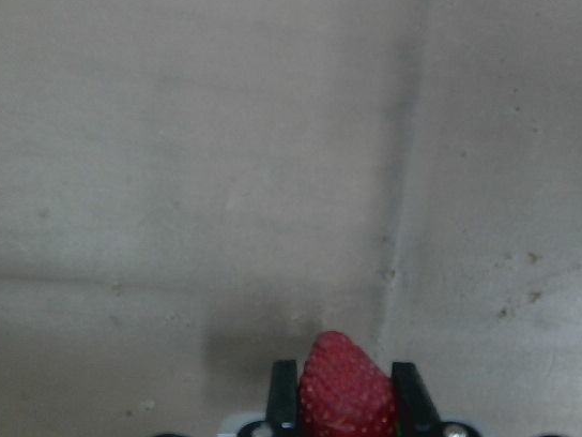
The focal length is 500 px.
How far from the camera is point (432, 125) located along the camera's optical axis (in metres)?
0.17

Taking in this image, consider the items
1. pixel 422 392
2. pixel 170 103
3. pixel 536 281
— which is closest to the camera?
pixel 422 392

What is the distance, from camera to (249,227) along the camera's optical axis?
0.16 m

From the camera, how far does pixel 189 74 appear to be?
0.15m

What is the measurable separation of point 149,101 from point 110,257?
0.163 feet

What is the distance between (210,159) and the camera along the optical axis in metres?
0.16

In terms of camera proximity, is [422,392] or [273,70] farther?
[273,70]

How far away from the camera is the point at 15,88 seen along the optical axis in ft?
0.49

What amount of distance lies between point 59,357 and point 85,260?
0.03 meters

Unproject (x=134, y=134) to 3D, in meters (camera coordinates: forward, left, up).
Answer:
(0.154, 0.048, 0.026)

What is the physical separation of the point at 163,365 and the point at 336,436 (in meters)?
0.06

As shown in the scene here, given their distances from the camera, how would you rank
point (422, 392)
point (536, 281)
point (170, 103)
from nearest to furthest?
point (422, 392) → point (170, 103) → point (536, 281)

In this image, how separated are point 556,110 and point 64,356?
0.600 feet

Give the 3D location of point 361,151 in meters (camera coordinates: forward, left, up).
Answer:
(0.164, -0.023, 0.022)

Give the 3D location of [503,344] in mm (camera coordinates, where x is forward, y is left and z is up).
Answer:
(175, -76, -45)

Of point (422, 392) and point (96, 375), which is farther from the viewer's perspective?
point (96, 375)

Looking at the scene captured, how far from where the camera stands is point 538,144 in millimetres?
173

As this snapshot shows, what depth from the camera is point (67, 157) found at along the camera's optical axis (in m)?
0.15

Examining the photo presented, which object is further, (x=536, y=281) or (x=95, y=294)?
(x=536, y=281)

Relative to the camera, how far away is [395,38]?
163 millimetres

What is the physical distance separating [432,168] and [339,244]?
41 millimetres

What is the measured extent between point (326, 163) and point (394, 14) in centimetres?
5.3

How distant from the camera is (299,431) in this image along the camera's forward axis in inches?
5.35
